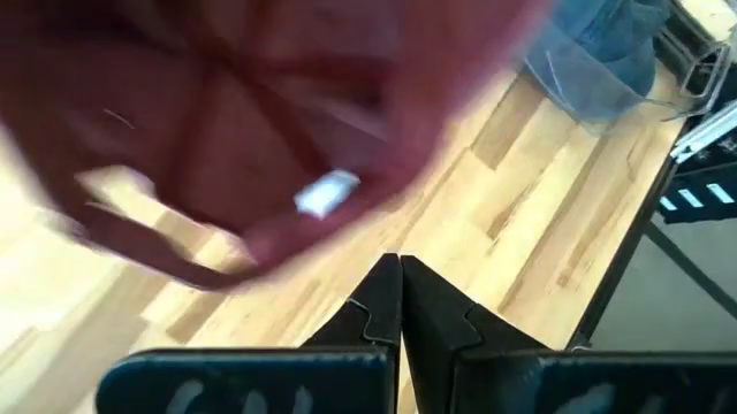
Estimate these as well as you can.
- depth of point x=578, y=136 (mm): 453
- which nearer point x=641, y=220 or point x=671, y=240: point x=641, y=220
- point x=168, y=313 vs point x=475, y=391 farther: point x=168, y=313
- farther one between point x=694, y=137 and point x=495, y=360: point x=694, y=137
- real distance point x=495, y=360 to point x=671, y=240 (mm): 2071
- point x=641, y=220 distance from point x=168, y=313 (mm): 535
